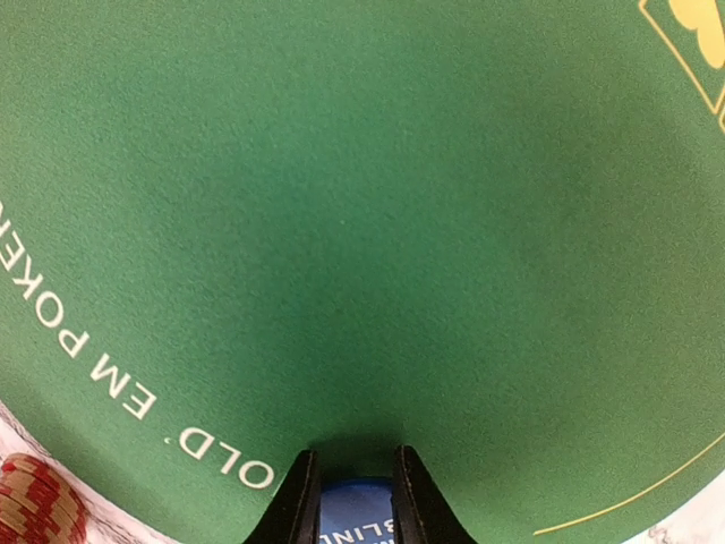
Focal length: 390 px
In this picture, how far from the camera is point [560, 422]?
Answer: Around 9.6 cm.
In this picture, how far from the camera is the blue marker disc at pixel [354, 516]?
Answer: Around 9.6 cm.
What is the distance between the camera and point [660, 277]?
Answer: Around 8.8 cm.
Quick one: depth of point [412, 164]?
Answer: Around 7.9 cm.
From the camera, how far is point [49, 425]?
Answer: Around 8.9 cm.
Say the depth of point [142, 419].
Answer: Around 8.9 cm.
